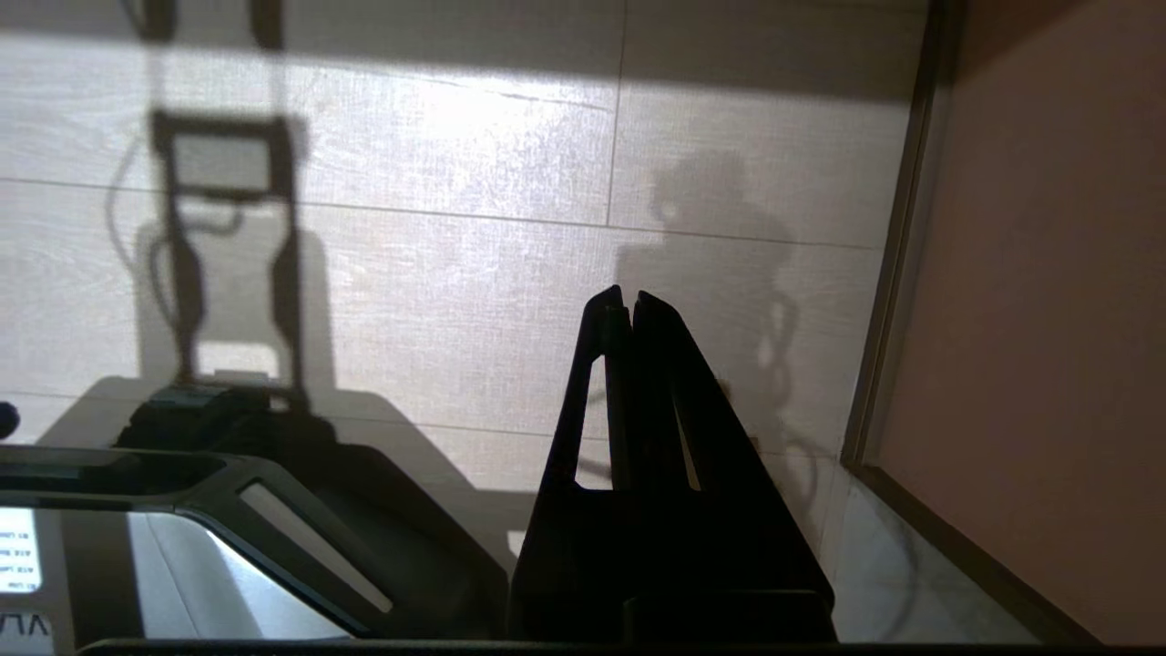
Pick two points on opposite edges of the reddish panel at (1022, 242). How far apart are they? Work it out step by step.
Real span ≈ 34.0 cm
Edge pixels: (1022, 39), (1022, 579)
Span in pixels = 579 - 39 = 540 px
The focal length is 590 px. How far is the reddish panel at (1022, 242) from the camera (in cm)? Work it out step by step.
Depth = focal length · real span / span in pixels = 590 · 34.0 / 540 = 37.1 cm
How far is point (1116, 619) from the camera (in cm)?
29.0
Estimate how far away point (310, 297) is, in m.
0.533
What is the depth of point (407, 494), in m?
0.568
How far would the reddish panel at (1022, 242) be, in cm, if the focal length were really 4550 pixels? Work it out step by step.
Depth = focal length · real span / span in pixels = 4550 · 34.0 / 540 = 286.5 cm
